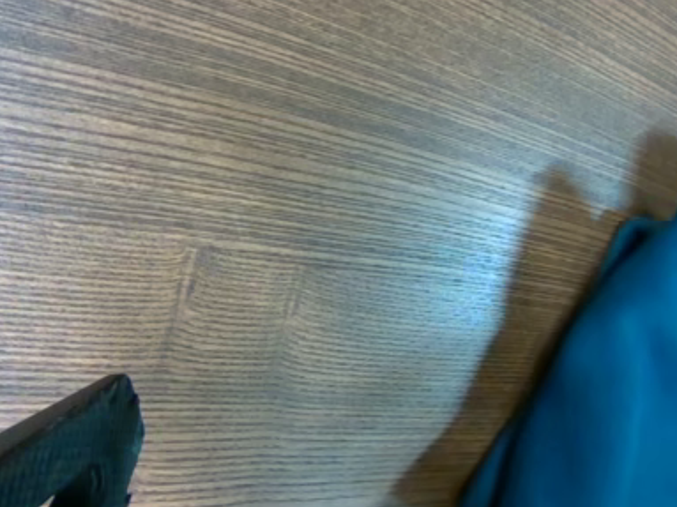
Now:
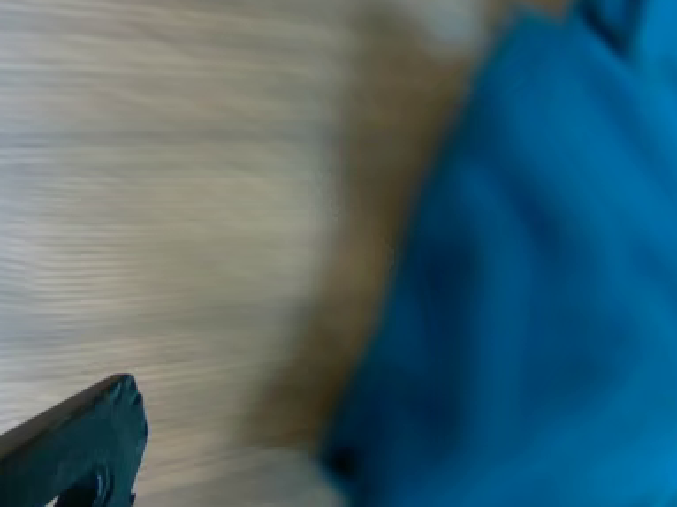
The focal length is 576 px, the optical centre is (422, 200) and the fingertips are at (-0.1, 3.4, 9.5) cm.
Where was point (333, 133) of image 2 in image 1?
[515, 261]
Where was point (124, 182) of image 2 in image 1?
[377, 284]
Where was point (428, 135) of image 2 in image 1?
[577, 272]
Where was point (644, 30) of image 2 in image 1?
out of view
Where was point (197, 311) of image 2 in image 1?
[392, 390]
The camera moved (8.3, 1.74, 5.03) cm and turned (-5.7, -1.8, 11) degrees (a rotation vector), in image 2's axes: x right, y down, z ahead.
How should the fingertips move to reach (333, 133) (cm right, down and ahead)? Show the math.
In image 1: (515, 261)
Lens distortion: small
Without the rotation = (515, 261) rotated by (5.7, 1.8, -11) degrees = (538, 183)
Shift in x = 538 − 333 = 205 px
Pixels from centre = 538 − 422 = 116 px
Depth = (focal length × move right − pixels from centre × move ahead) ÷ shift = (576 × 8.3 − 116 × 5.03) ÷ 205 = (4780.8 − 583.48) ÷ 205 = 4197.32 ÷ 205 = 20.5 cm
Right of the camera = (x − centre x) × depth ÷ focal length = (333 − 422) × 20.5 ÷ 576 = -3.2 cm
Down from the camera = (y − centre y) × depth ÷ focal length = (133 − 200) × 20.5 ÷ 576 = -2.4 cm
Offset = (right, down, depth) − fingertips = (-3.2, -2.4, 20.5) − (-0.1, 3.4, 9.5) = (-3.1, -5.8, 11.0) cm
If I closed now, would that point be between the fingertips? no
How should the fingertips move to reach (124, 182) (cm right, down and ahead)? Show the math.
In image 1: (377, 284)
Lens distortion: small
Without the rotation = (377, 284) rotated by (5.7, 1.8, -11) degrees = (407, 232)
Shift in x = 407 − 124 = 283 px
Pixels from centre = 407 − 422 = -15 px
Depth = (focal length × move right − pixels from centre × move ahead) ÷ shift = (576 × 8.3 − (-15) × 5.03) ÷ 283 = (4780.8 − (-75.45)) ÷ 283 = 4856.25 ÷ 283 = 17.2 cm
Right of the camera = (x − centre x) × depth ÷ focal length = (124 − 422) × 17.2 ÷ 576 = -8.9 cm
Down from the camera = (y − centre y) × depth ÷ focal length = (182 − 200) × 17.2 ÷ 576 = -0.5 cm
Offset = (right, down, depth) − fingertips = (-8.9, -0.5, 17.2) − (-0.1, 3.4, 9.5) = (-8.8, -3.9, 7.7) cm
If I closed now, would that point be between the fingertips? no
